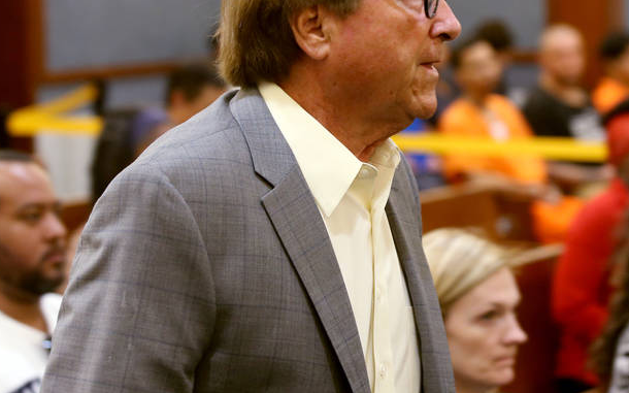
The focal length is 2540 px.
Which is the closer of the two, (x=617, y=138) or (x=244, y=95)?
(x=244, y=95)

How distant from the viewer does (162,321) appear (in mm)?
2602

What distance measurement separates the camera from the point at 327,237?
285cm

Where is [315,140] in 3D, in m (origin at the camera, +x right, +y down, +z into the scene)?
(0.00, -0.06, 2.94)

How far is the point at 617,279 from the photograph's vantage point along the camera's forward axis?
19.6 feet

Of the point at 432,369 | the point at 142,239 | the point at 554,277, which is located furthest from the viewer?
the point at 554,277

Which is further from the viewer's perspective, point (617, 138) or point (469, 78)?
point (469, 78)

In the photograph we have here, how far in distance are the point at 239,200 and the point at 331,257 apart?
148mm

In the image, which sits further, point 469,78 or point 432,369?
point 469,78

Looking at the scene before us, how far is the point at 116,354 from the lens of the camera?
2594 mm

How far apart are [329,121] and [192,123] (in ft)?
0.54

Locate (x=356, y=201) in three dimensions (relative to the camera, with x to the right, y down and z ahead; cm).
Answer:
(5, 1, 306)

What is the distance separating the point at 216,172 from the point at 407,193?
2.27 ft

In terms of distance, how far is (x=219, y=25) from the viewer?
3.30m

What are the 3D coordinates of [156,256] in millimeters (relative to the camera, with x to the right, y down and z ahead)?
(-163, 62, 2621)

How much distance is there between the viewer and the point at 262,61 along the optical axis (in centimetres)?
299

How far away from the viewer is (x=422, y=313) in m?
3.15

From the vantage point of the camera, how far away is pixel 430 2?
2.94 metres

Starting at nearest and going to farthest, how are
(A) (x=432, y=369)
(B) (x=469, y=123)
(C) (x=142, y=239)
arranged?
(C) (x=142, y=239) → (A) (x=432, y=369) → (B) (x=469, y=123)

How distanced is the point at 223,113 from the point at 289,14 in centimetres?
15

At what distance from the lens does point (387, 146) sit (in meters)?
3.15

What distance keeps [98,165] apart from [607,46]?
630 cm

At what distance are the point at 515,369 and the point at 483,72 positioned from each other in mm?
4999
